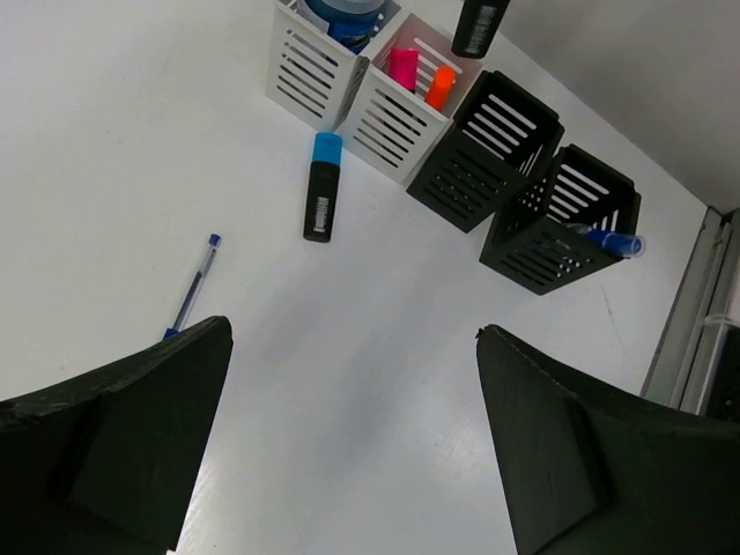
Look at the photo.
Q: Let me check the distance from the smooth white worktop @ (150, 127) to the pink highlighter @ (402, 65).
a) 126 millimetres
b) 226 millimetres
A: b
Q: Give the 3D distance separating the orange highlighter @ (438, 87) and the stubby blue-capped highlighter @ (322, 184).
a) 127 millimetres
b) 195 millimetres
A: a
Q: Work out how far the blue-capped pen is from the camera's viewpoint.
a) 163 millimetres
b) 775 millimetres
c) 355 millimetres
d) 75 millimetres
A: c
